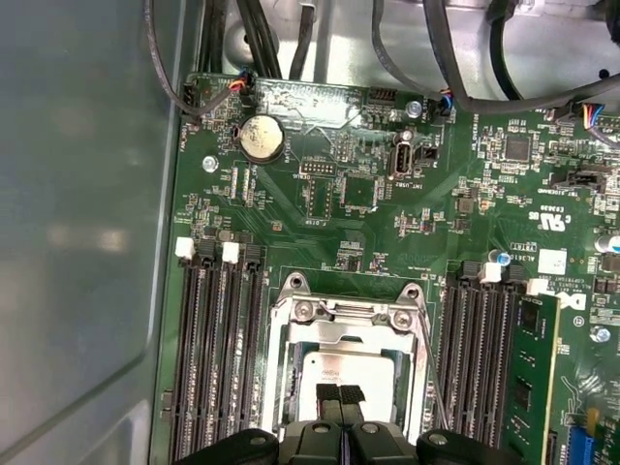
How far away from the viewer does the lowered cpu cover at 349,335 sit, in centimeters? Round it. Close to 18 centimeters.
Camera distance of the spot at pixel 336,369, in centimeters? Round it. Roughly 18 centimeters.
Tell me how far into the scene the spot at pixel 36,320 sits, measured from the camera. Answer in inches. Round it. About 4 inches.
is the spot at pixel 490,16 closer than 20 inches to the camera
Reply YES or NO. YES.
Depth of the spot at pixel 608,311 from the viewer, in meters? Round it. The depth is 0.18 meters.
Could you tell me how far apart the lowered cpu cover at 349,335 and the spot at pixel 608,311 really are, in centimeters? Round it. About 13 centimeters apart.
